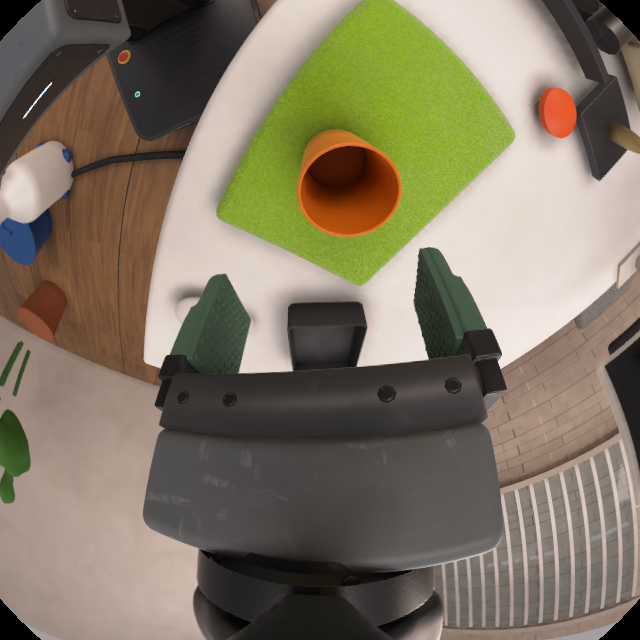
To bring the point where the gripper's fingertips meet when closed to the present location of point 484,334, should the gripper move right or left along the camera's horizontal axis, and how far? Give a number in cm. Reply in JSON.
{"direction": "right", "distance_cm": 5.1}

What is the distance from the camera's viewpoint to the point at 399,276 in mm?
368

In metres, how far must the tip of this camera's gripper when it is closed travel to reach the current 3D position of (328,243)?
0.176

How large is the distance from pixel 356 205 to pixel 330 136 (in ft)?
0.209

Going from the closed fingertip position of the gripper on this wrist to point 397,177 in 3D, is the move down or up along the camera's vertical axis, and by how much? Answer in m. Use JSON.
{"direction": "up", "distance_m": 0.076}

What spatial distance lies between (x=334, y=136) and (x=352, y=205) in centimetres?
6.4

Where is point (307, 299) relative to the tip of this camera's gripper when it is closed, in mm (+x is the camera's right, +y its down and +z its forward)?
(-22, -15, 266)

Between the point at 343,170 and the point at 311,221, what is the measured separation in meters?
0.091

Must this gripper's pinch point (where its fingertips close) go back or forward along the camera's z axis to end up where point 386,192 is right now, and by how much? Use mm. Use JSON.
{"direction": "forward", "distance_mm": 42}

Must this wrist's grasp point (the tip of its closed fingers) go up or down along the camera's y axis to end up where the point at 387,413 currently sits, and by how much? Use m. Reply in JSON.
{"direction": "down", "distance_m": 0.039}

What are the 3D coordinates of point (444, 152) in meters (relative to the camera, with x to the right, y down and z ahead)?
(0.127, -0.171, 0.201)

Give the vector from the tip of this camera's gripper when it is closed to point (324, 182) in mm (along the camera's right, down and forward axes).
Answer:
(2, -116, 93)

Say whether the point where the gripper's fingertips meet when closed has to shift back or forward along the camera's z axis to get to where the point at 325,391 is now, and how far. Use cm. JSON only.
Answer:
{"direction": "back", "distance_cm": 6.6}

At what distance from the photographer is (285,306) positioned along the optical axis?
0.406 meters

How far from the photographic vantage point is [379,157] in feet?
0.515

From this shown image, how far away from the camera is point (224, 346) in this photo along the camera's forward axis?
11.6 cm

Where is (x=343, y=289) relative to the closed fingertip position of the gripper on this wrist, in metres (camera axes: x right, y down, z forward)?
(0.033, -0.029, 0.254)

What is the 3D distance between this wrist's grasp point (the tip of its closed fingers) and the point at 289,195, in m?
0.160

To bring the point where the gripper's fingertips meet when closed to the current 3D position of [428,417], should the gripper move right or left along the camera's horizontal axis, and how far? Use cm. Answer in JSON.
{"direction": "right", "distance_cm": 2.4}

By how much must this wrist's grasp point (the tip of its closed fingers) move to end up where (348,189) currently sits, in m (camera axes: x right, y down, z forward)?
(0.025, -0.108, 0.092)
